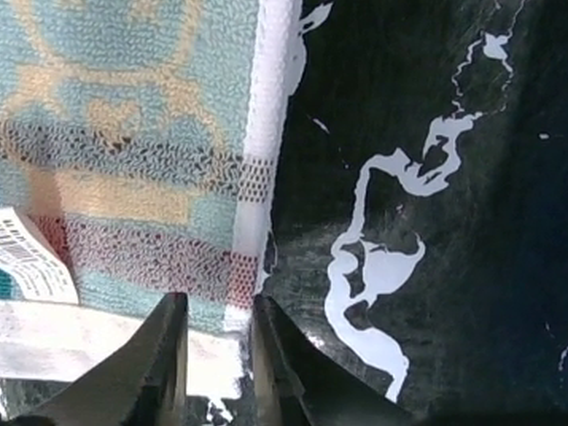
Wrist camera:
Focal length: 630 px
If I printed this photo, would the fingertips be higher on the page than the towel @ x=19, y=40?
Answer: no
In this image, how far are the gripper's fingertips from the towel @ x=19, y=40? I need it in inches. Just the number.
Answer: 2.9
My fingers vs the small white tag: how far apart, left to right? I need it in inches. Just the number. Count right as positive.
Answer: -2.2
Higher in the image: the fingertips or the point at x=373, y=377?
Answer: the fingertips
